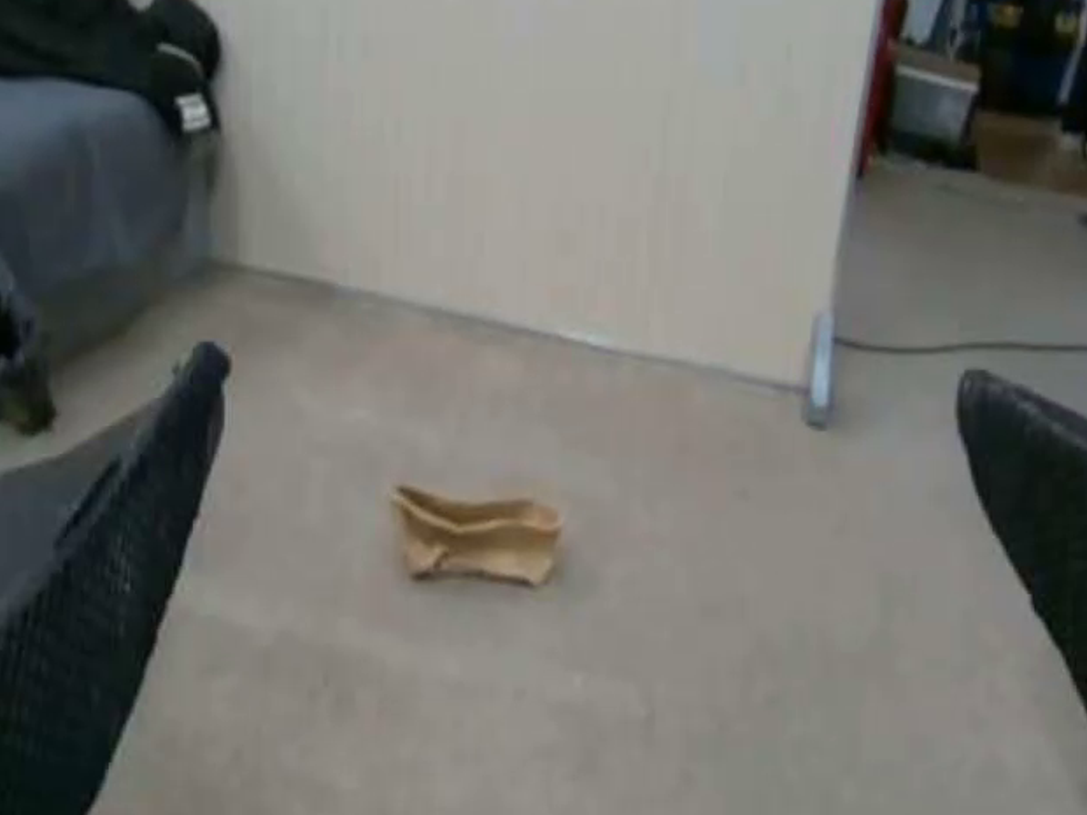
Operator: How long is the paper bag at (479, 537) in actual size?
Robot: about 18.5 centimetres
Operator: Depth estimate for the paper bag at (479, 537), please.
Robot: about 98.4 centimetres
